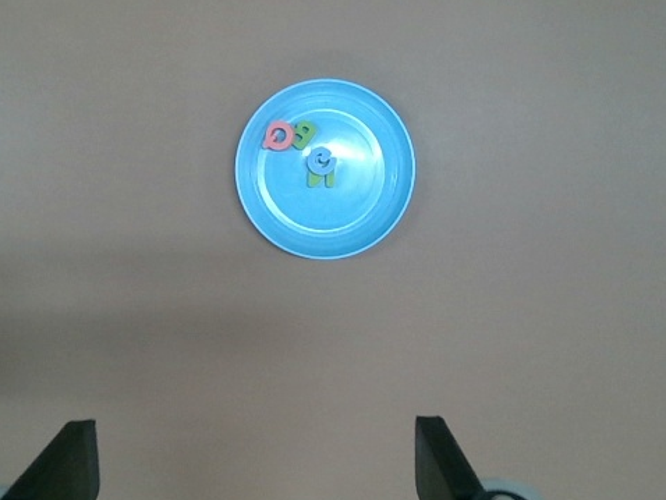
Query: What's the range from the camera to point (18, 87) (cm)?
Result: 58.6
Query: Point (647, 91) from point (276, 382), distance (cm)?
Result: 53.6
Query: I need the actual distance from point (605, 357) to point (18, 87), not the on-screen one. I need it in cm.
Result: 75.1
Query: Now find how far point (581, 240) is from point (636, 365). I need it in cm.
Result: 16.3
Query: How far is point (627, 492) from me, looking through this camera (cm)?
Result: 67.5
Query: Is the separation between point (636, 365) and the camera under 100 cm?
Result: yes
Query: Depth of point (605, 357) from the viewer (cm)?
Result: 65.6
